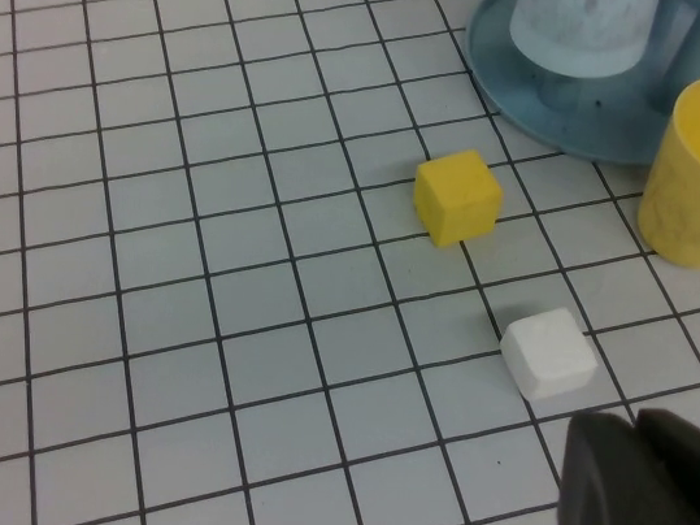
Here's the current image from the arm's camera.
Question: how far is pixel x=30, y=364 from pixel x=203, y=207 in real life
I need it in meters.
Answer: That's roughly 0.139 m.

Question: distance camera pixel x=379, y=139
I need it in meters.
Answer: Roughly 0.537 m from the viewpoint.

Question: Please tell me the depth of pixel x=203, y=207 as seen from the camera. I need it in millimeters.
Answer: Its depth is about 496 mm.

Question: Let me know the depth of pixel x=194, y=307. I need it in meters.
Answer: Estimated at 0.454 m.

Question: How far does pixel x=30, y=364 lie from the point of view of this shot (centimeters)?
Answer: It's about 42.8 cm away.

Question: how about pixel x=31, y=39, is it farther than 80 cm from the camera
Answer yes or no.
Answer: No.

